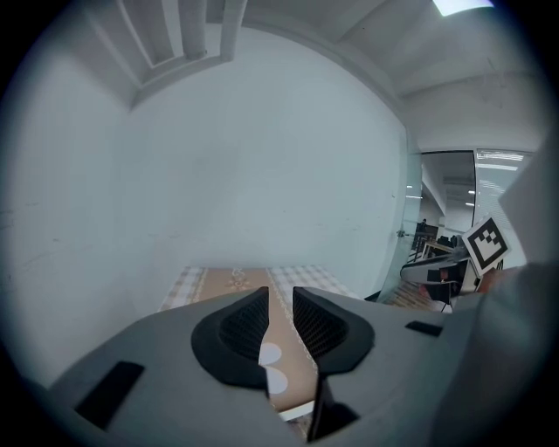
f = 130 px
Operator: Say the depth of the spot at (235, 282). Roughly is fine.
Robot: About 532 millimeters from the camera.
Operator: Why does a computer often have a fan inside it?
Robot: The fan moves air through the computer to keep its parts from overheating.
Operator: In terms of distance from the camera, by what margin does point (388, 295) exceed point (266, 268)? Roughly is fine.
Robot: 796 millimeters, approximately.
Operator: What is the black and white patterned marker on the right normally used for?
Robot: It is normally used to help a camera work out position and orientation.
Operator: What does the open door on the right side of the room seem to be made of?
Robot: It seems to be made of clear glass.
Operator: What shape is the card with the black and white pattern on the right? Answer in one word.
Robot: Square
Operator: How far do you reckon point (231, 239) is from the spot at (235, 282)? Roughly is fine.
Robot: 244 millimeters
